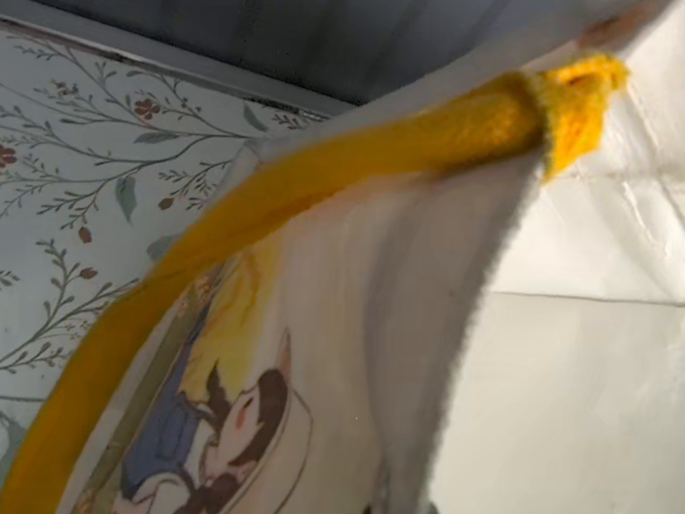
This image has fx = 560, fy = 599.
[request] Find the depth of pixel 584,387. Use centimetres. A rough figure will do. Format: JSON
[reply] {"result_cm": 23}
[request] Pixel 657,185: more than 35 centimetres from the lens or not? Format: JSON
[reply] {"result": false}
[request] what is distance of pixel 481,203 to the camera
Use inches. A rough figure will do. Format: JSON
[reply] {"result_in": 4}
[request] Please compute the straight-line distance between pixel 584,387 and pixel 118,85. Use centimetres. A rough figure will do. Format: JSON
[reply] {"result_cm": 35}
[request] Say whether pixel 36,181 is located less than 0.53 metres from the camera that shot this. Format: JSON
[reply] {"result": true}
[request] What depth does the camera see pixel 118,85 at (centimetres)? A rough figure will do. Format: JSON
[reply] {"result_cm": 40}
